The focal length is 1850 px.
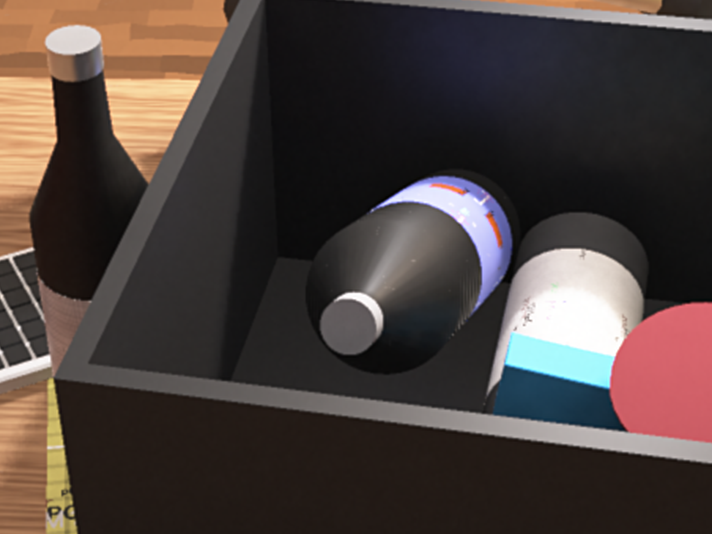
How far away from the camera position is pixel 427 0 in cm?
118.8

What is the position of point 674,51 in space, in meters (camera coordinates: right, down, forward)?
(0.200, -0.135, 1.167)

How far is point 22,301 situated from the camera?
1270mm

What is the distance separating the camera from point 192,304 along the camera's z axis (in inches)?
43.54

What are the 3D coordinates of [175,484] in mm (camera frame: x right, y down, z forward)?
(-91, 110, 933)

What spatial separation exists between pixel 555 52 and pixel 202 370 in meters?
0.303

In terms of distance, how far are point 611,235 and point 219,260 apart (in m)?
0.258

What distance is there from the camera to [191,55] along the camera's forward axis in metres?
2.950

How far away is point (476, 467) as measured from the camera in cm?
88.3

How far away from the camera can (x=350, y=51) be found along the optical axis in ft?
3.984

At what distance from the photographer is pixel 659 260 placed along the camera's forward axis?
1268 mm

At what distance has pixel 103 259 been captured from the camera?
104.0 centimetres

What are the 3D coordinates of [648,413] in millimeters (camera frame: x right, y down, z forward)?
(156, 78, 991)

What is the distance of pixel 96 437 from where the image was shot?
92.4 cm
